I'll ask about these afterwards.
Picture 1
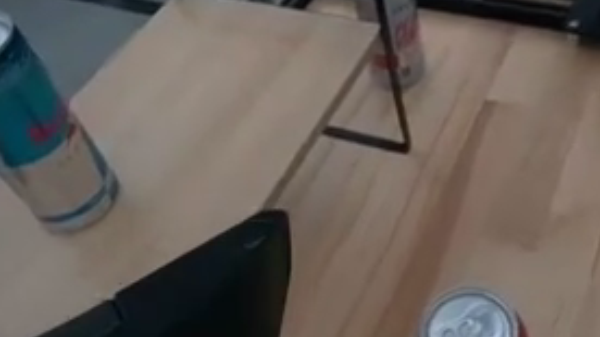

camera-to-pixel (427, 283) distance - 55 cm
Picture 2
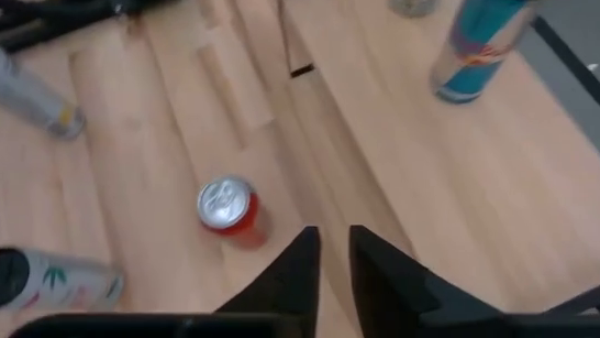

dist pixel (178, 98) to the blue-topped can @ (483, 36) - 43 cm
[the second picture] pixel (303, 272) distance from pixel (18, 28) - 77 cm
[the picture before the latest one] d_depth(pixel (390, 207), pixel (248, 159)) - 13 cm
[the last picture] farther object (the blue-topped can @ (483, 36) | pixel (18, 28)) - Pixel (18, 28)
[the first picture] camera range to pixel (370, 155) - 65 cm
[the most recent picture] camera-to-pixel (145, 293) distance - 45 cm
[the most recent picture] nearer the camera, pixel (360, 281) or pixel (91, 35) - Pixel (360, 281)
